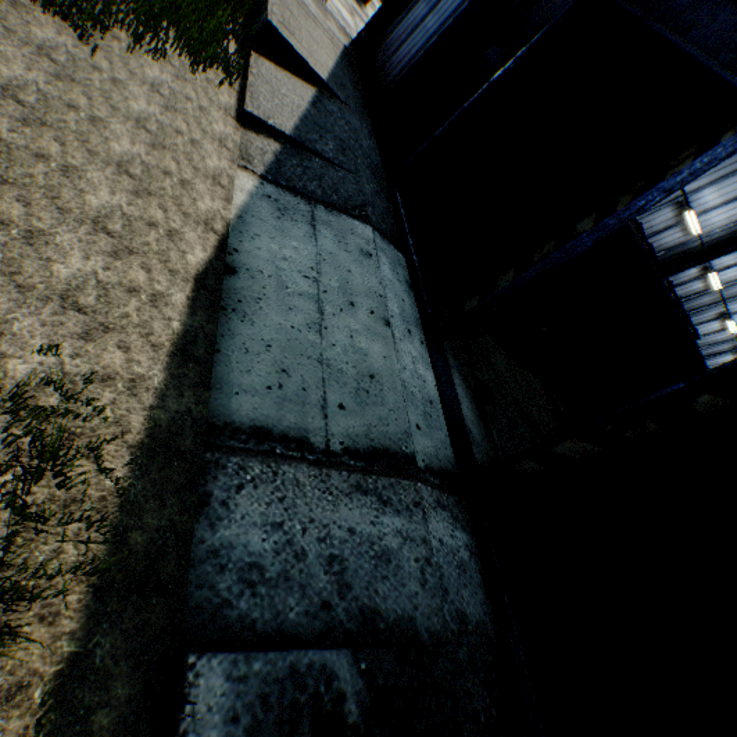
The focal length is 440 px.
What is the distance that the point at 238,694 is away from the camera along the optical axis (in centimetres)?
260

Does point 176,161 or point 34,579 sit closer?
point 34,579

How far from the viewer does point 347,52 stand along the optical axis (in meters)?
13.5

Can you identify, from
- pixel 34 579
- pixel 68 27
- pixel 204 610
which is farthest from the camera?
pixel 68 27

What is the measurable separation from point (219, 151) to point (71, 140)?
2.34 meters

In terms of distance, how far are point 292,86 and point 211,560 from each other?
9.09 m

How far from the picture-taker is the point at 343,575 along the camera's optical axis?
11.8 feet

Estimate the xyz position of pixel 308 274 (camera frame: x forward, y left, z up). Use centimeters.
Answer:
(585, 80, 120)

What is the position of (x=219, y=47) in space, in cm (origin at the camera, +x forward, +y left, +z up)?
(740, 241, 510)

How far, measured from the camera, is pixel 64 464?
8.71 feet

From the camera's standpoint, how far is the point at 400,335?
6.17 metres

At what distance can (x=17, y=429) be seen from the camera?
2.69 m

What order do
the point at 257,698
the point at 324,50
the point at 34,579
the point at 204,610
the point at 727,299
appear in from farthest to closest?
the point at 727,299, the point at 324,50, the point at 204,610, the point at 257,698, the point at 34,579

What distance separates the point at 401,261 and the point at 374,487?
15.1 feet

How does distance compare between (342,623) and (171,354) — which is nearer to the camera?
(342,623)

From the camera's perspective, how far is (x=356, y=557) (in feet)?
12.3

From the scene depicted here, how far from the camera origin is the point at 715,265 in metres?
22.3

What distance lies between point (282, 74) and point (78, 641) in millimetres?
9980

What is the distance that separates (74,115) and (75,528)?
4165 millimetres

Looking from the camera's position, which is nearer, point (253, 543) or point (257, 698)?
point (257, 698)

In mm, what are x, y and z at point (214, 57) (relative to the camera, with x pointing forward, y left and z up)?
(7294, 2467, 4887)

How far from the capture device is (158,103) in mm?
5837

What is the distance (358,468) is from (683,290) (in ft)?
85.1
